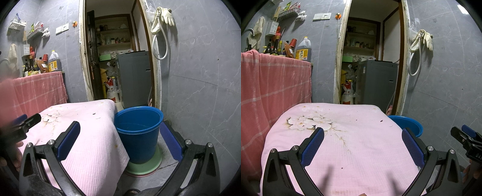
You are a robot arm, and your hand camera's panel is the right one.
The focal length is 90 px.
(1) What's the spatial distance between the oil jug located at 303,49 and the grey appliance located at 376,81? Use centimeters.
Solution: 98.4
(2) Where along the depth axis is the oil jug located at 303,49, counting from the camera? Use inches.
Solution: 21.8
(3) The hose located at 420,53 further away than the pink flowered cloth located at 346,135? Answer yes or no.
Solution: Yes.
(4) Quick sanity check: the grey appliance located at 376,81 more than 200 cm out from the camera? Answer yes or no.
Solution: No.
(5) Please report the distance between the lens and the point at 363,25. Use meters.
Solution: 1.707
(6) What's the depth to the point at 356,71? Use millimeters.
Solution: 1698
